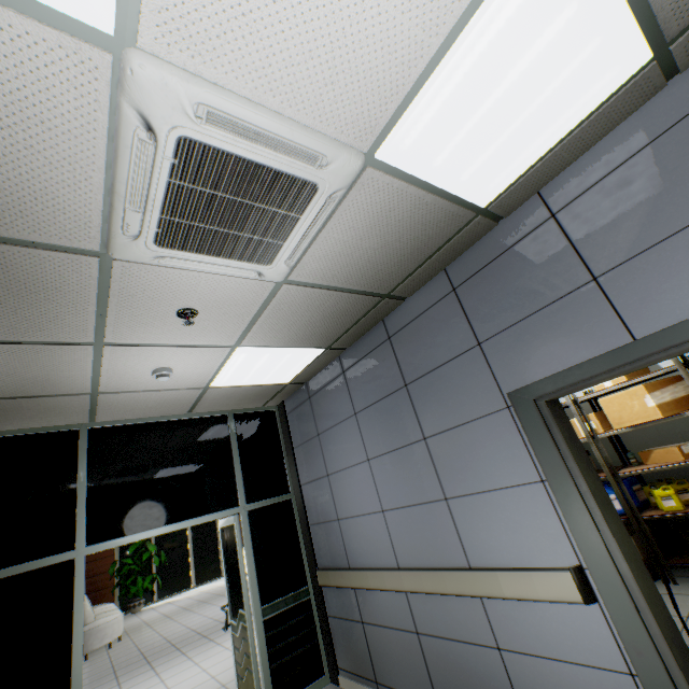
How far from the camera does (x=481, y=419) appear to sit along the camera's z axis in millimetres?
2525

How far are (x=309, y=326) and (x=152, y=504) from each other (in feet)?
8.93

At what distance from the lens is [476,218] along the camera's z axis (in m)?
2.34

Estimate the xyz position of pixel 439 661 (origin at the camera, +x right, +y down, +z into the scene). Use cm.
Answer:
(77, 255, 277)

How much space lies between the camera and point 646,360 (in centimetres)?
179

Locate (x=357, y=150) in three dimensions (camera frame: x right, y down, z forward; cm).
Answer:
(6, -92, 163)

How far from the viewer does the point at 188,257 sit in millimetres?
1877

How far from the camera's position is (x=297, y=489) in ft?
15.1

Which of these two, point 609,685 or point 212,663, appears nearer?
point 609,685

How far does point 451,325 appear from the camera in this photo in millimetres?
2752

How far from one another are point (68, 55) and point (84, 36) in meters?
0.08

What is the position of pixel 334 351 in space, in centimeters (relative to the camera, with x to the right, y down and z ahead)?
(-11, 8, 381)

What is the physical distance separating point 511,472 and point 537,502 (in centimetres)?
22

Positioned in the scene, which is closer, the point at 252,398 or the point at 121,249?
the point at 121,249

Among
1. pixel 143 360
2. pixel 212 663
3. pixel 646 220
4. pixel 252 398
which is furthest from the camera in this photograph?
pixel 212 663

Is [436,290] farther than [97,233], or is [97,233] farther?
[436,290]

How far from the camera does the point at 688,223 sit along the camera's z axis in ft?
5.50

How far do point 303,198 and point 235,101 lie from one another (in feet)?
1.68

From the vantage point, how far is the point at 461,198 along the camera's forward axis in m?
2.13

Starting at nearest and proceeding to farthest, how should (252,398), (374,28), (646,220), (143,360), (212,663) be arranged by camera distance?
(374,28)
(646,220)
(143,360)
(252,398)
(212,663)

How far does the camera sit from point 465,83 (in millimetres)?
1465

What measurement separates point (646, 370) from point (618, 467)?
1361mm

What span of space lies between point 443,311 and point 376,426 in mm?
1343
